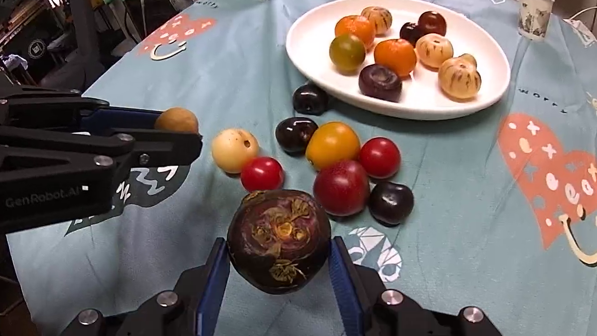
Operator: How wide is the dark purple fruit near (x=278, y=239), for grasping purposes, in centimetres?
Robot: About 4.2 centimetres
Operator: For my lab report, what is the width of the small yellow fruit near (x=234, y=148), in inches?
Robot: About 1.5 inches
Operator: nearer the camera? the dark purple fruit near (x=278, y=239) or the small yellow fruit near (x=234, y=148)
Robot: The dark purple fruit
